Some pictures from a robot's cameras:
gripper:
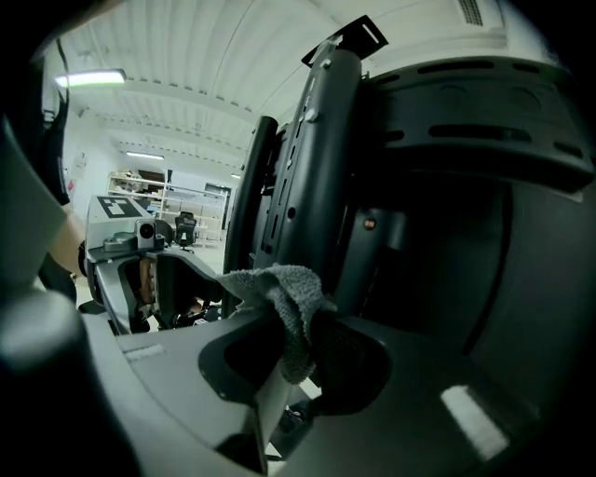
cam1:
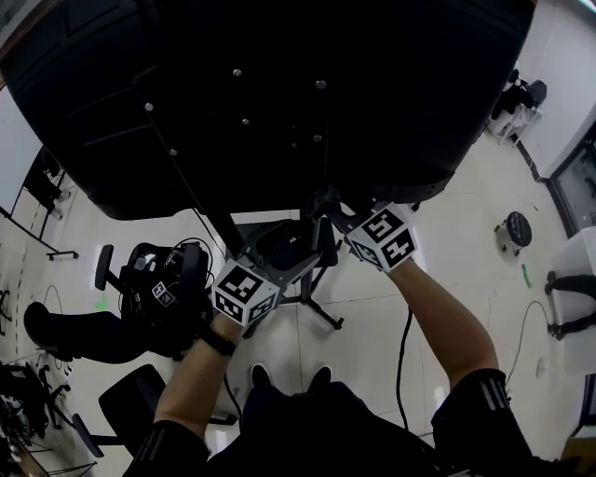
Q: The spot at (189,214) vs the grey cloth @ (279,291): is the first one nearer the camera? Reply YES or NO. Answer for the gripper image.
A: NO
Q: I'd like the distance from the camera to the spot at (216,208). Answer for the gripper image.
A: 4.32 meters
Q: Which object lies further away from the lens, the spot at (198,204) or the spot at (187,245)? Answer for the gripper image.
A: The spot at (198,204)
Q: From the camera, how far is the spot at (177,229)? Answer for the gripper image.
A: 2.68 meters
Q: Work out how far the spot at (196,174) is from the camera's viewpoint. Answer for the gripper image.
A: 3.76 meters
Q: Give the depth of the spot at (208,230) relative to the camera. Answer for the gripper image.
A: 4.11 meters
